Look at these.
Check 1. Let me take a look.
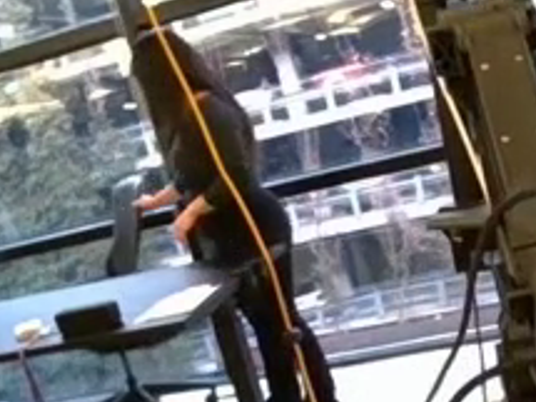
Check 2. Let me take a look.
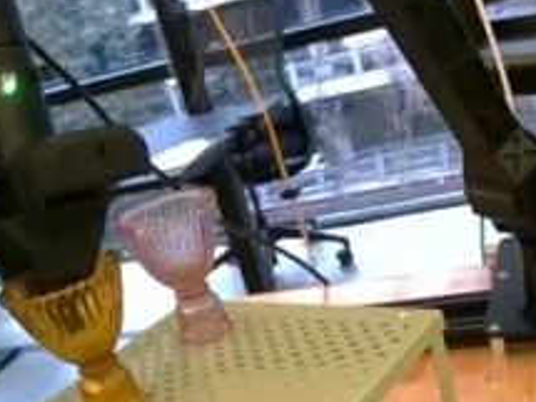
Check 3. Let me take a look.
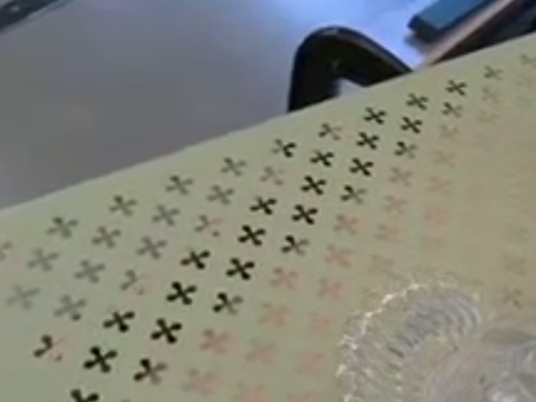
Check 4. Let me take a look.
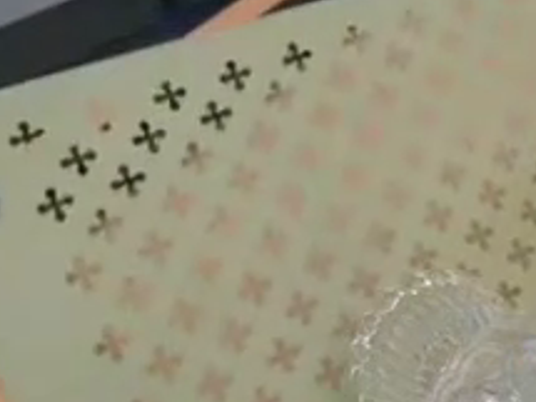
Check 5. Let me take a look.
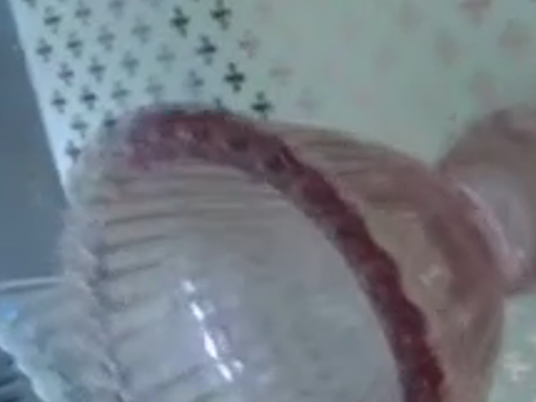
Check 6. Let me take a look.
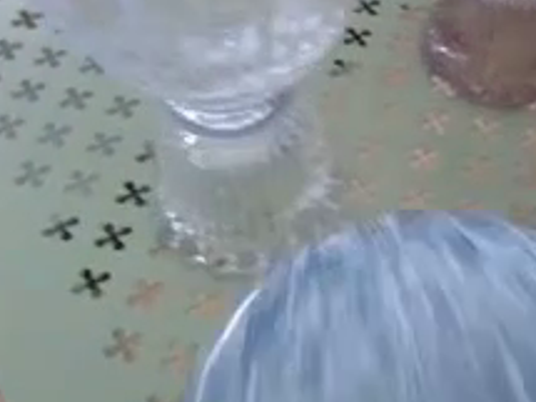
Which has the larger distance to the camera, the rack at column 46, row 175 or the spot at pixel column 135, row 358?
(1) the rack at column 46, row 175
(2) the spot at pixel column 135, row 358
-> (1) the rack at column 46, row 175
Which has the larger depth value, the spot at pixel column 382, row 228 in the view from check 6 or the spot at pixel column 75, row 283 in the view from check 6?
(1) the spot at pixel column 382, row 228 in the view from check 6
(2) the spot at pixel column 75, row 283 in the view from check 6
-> (2) the spot at pixel column 75, row 283 in the view from check 6
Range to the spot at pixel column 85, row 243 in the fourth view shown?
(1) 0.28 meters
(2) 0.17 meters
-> (2) 0.17 meters
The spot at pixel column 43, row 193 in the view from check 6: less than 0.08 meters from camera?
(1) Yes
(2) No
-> (2) No
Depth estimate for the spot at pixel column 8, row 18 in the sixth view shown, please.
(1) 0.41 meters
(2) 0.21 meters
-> (2) 0.21 meters
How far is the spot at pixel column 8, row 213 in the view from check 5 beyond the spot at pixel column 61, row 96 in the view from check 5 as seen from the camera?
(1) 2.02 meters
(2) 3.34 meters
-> (1) 2.02 meters
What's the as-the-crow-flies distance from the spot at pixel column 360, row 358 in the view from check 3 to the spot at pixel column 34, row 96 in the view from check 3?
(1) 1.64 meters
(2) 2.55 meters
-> (1) 1.64 meters
